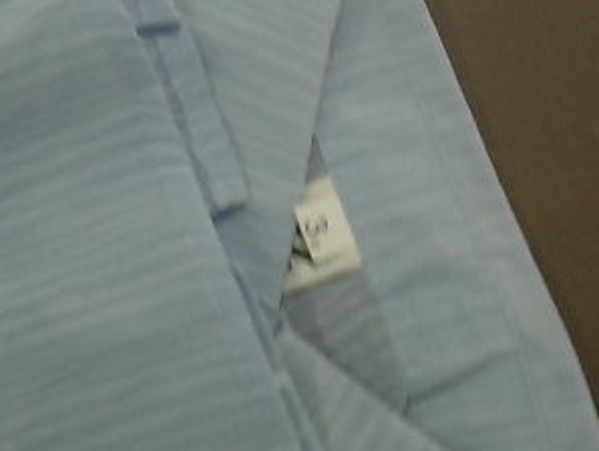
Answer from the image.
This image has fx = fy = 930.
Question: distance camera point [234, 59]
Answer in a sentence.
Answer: That's 24.6 centimeters.

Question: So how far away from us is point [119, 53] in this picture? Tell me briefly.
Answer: About 24.6 centimeters from the camera.

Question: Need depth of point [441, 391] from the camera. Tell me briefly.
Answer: 22.9 centimeters, roughly.

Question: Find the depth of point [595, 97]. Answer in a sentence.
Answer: Its depth is about 24.9 centimeters.

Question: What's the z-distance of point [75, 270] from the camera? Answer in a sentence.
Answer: I'd say 23.0 centimeters.

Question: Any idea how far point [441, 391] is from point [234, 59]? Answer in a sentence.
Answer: I'd say 10.1 centimeters.

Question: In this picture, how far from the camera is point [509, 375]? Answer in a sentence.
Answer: Its depth is about 23.0 centimeters.

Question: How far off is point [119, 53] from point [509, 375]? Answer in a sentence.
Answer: That's roughly 13.0 centimeters.

